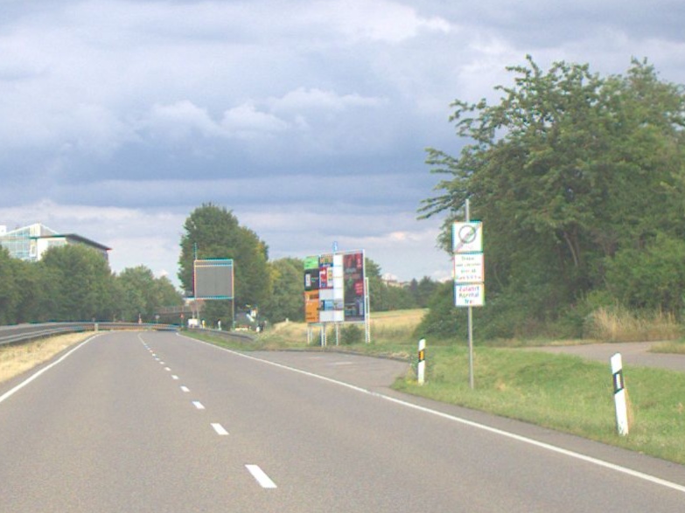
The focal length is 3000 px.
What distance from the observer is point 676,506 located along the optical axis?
23698mm

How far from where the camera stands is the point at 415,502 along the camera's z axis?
950 inches

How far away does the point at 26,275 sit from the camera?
59.9 meters

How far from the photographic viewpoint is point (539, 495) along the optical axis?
2513 cm
